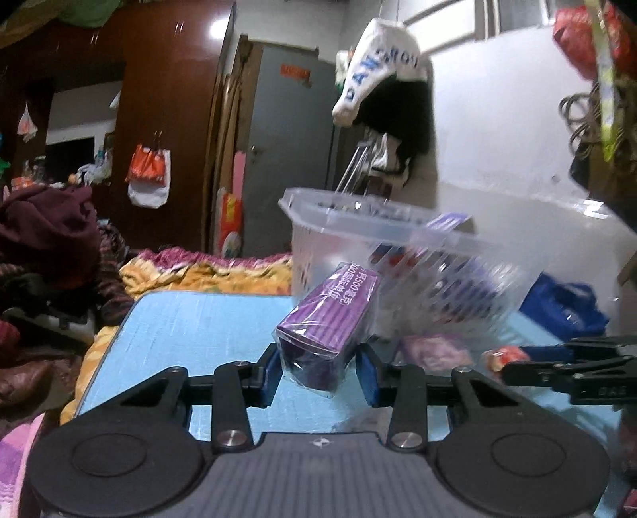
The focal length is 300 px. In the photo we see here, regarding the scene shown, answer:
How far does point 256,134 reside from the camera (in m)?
2.258

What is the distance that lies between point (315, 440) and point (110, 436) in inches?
1.98

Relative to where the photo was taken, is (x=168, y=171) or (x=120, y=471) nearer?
(x=120, y=471)

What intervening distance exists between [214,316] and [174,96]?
2199 millimetres

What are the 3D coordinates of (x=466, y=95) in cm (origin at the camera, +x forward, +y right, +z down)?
(94.5, 61.8, -78.4)

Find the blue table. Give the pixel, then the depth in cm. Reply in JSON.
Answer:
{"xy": [191, 331], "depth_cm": 26.1}

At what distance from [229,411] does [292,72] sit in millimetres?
2766

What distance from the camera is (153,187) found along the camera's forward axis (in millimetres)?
1852

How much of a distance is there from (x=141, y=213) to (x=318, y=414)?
2.299m

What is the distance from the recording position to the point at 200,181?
78.87 inches

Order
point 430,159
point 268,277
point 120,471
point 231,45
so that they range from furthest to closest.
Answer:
point 231,45 → point 430,159 → point 268,277 → point 120,471

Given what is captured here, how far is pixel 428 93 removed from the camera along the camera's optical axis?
113.6 cm

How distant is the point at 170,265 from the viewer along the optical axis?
1.016 metres

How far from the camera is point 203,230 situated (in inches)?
85.54

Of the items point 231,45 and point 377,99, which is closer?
point 377,99

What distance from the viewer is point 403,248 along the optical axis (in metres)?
0.213

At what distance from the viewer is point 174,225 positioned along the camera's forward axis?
205.5cm

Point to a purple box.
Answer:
[331, 315]

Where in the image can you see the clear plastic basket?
(358, 215)

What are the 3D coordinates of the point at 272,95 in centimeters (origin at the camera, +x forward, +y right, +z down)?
(214.8, -39.8, -160.8)
